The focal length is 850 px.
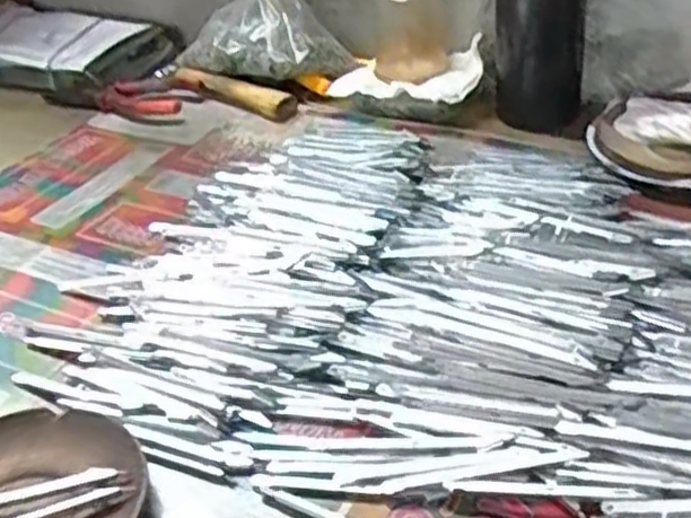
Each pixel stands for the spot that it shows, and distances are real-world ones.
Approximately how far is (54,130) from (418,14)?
0.306m

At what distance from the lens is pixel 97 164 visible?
0.654 m

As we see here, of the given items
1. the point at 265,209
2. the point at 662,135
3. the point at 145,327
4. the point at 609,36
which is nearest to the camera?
the point at 145,327

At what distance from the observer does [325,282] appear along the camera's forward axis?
460 millimetres

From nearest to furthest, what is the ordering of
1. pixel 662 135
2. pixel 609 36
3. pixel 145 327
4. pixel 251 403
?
1. pixel 251 403
2. pixel 145 327
3. pixel 662 135
4. pixel 609 36

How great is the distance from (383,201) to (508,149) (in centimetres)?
13.8

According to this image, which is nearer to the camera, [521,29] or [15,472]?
[15,472]

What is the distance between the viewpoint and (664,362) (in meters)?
0.379

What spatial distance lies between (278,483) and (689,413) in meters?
0.183

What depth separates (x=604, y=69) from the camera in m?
0.652

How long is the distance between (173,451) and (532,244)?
0.209 meters

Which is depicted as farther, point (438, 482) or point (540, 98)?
point (540, 98)

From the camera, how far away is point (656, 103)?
0.589m

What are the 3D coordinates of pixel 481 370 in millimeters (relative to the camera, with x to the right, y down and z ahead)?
(65, 53, 400)

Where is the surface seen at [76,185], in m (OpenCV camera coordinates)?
(-0.196, -0.053, 0.631)

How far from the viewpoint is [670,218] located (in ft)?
1.609

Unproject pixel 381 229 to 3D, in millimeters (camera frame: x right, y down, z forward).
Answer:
(21, -17, 503)

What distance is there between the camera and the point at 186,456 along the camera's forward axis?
397 millimetres

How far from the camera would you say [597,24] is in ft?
2.091

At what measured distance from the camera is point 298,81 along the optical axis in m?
0.699

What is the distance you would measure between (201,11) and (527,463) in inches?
22.62

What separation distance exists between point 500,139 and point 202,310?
28.4cm

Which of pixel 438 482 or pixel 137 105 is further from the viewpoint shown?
pixel 137 105
